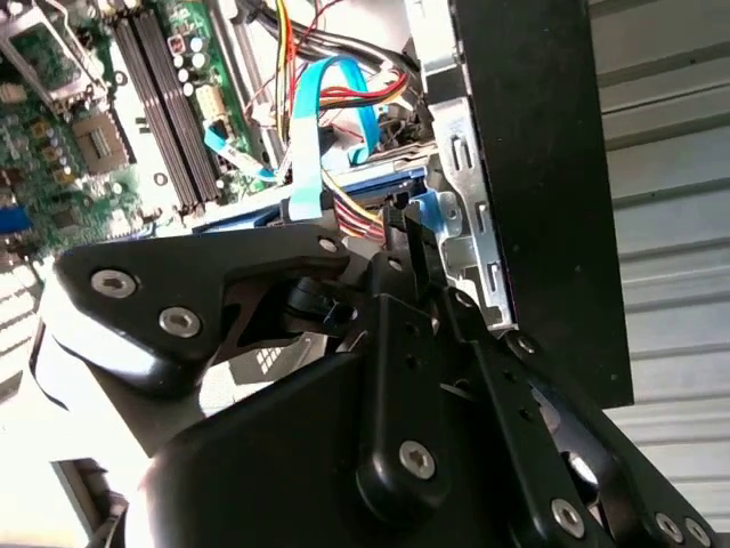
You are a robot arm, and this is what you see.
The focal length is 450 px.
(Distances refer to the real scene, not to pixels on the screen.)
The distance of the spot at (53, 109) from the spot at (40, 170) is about 0.057 meters.
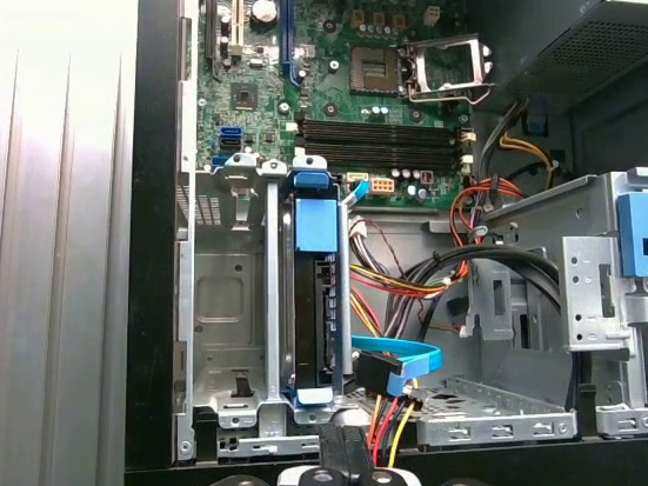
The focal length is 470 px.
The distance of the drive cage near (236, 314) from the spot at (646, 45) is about 0.354 meters.
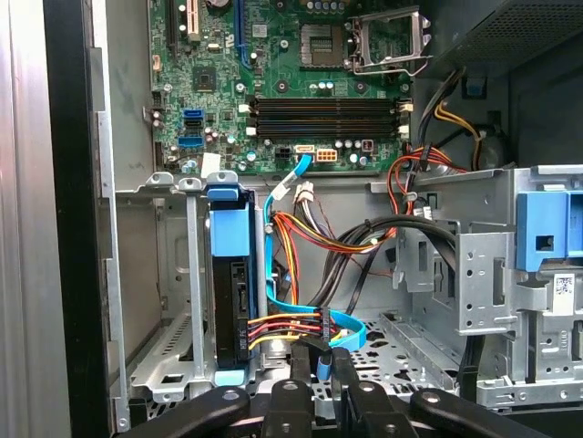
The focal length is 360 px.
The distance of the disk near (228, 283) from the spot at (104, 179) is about 0.088 meters.
